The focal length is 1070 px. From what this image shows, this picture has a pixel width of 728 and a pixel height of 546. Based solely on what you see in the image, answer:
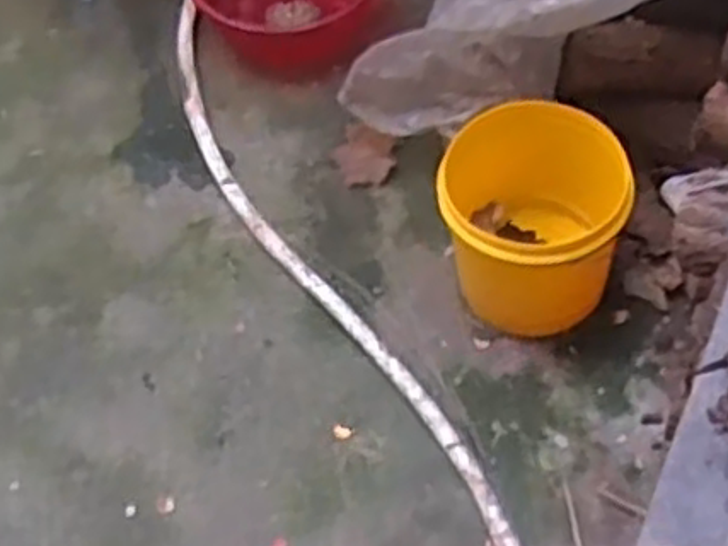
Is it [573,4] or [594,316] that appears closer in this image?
[573,4]

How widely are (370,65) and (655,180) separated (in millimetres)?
464

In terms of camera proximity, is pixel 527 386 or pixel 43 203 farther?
pixel 43 203

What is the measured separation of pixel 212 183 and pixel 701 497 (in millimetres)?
941

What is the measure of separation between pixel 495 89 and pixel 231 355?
55.2cm

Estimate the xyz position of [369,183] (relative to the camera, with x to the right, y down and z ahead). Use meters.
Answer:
(0.008, -0.138, 1.648)

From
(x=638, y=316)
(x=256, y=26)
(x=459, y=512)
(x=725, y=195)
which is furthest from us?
(x=256, y=26)

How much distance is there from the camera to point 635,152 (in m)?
1.625

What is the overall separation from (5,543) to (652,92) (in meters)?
1.100

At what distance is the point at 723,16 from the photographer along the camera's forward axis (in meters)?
1.471

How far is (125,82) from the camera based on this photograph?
5.940 ft

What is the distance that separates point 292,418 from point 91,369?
29.2 cm

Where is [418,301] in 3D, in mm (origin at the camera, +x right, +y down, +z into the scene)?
(80, 41, 1576)

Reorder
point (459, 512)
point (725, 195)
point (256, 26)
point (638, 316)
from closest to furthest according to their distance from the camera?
point (725, 195), point (459, 512), point (638, 316), point (256, 26)

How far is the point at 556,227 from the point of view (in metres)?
1.569

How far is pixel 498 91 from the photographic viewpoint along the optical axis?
1.588 metres

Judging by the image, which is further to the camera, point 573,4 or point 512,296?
point 512,296

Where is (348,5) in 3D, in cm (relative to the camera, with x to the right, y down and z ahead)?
(-2.7, -46.3, 184.2)

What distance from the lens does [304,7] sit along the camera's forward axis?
5.978 feet

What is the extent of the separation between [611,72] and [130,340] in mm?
799

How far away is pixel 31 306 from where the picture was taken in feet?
5.154

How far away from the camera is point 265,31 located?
179.3 cm

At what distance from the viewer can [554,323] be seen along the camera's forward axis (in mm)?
1519
